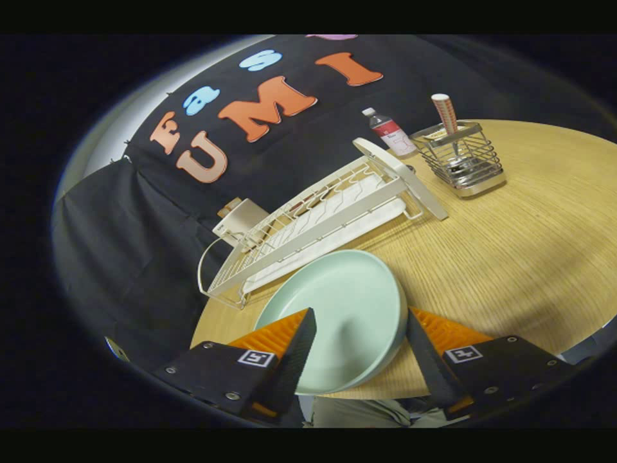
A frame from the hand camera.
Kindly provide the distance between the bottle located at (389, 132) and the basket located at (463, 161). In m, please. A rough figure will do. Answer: Roughly 0.29 meters
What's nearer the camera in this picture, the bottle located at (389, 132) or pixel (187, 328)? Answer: The bottle located at (389, 132)
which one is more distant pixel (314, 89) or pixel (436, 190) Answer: Pixel (314, 89)
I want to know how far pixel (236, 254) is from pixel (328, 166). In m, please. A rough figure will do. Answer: Roughly 0.52 meters
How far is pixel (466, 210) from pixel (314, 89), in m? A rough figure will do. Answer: Roughly 0.71 meters
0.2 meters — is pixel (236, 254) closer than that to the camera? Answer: No
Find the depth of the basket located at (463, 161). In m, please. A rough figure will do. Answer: Roughly 0.18 meters
